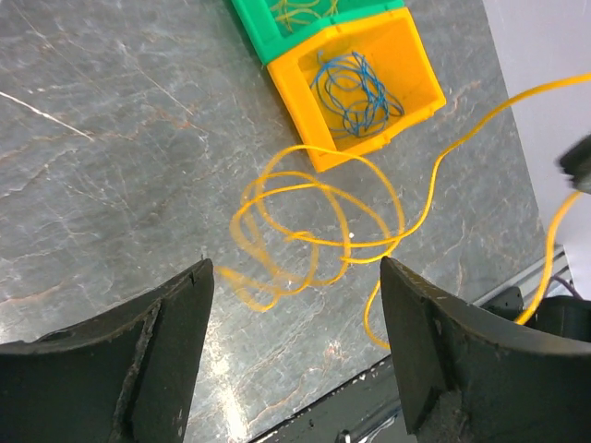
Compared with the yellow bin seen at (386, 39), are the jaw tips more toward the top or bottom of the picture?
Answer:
bottom
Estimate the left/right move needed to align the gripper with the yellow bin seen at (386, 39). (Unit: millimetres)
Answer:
right by 107 millimeters
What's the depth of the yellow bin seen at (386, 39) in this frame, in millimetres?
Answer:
approx. 431 millimeters
